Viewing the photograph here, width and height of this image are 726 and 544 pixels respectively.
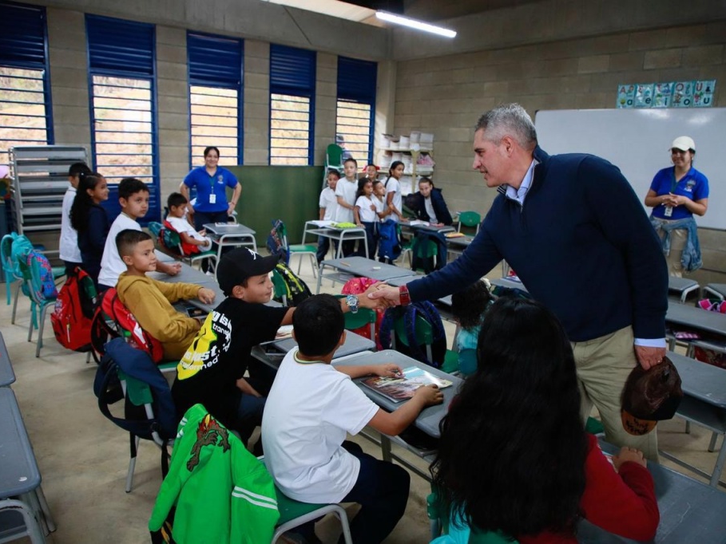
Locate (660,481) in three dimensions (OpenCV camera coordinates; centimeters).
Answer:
(77, 55, 141)

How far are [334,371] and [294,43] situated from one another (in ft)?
25.3

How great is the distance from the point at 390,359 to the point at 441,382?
0.98ft

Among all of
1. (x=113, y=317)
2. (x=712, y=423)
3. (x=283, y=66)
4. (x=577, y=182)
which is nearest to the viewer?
(x=577, y=182)

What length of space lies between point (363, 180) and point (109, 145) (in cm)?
341

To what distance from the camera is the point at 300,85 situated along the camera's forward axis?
8.67 m

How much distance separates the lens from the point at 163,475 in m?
2.34

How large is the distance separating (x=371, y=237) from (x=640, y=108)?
11.5 feet

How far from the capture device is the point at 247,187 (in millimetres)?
8186

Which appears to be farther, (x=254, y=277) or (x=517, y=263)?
(x=254, y=277)

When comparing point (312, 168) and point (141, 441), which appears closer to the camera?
point (141, 441)

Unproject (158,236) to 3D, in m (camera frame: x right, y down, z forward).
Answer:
(-2.02, -0.35, 5.45)

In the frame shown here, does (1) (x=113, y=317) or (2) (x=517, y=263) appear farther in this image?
(1) (x=113, y=317)

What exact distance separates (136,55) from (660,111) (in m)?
6.51

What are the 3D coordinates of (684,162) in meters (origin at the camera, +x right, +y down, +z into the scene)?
(2.63, -0.90, 4.44)

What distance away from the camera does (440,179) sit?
8933 millimetres

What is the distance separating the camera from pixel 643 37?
6290mm

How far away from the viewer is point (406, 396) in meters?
1.78

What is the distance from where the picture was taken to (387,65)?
942 centimetres

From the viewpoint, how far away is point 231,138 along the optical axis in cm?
823

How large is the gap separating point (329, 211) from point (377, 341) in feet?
14.1

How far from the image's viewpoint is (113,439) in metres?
2.93

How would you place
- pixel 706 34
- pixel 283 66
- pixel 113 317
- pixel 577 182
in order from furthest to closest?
pixel 283 66, pixel 706 34, pixel 113 317, pixel 577 182
